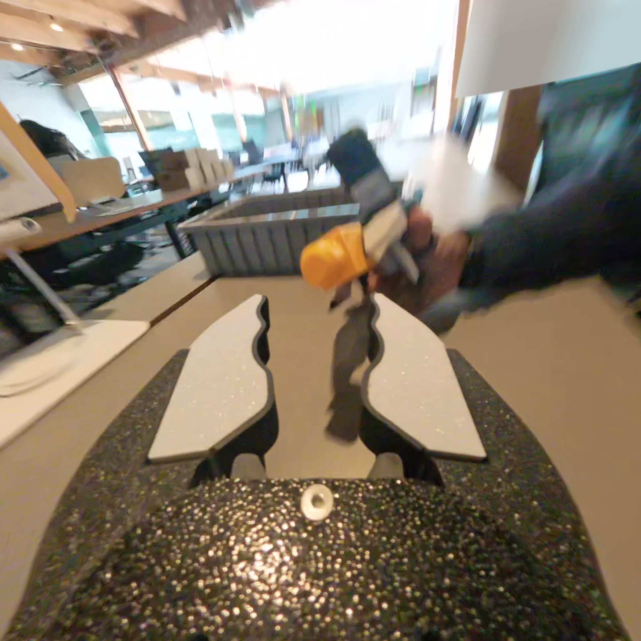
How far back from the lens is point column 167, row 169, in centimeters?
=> Somewhere near 241.4 centimeters.
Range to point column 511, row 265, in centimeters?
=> Around 31.2 centimeters.
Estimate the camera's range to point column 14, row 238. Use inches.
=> I'd estimate 13.0 inches.
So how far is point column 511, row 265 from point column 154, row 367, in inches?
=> Best guess: 17.3 inches.
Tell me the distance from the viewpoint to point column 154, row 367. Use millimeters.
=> It's roughly 325 millimeters from the lens.
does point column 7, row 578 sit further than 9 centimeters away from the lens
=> yes
